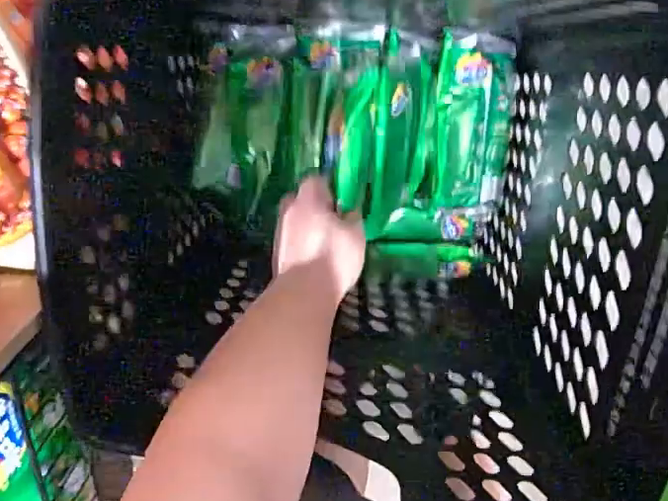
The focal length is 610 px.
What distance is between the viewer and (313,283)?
42.6 cm

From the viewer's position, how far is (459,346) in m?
0.631

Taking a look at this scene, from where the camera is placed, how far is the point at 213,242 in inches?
30.08

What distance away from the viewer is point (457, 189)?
2.078 ft

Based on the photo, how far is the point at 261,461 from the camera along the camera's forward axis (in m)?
0.283
